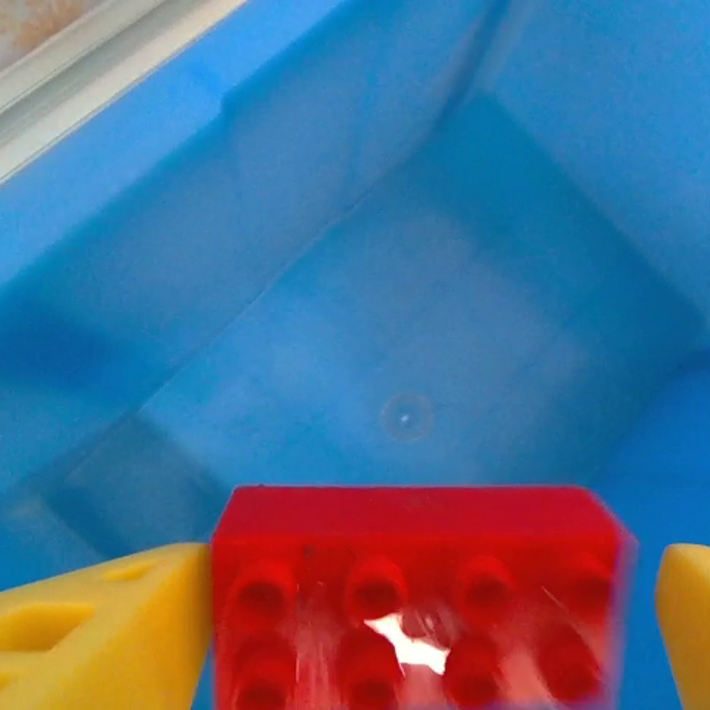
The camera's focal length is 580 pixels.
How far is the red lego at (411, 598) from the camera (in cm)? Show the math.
True size ≈ 6.2 cm
Edge pixels: (213, 598), (621, 598)
Size in the image = 621 − 213 = 408 px
Depth = focal length × true size / size in the image = 580 × 6.2 / 408 = 8.8 cm
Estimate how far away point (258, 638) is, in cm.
8.5
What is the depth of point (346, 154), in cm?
15.3
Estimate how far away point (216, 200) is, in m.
0.11
